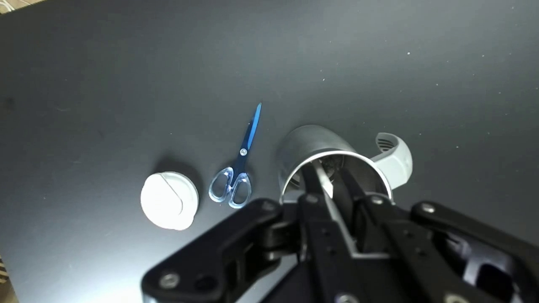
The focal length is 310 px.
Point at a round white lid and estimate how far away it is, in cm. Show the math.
Pixel: (169, 194)
Edge pixels: (140, 196), (198, 203)
Apparent size = sqrt((198 - 140)**2 + (203 - 196)**2) = 58 px
Physical size ~ 8.8 cm
Distance from the camera = focal length * physical size / apparent size = 310 * 8.8 / 58 = 47.0 cm
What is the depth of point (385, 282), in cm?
8.6
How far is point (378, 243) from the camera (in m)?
0.106
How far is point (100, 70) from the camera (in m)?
0.456
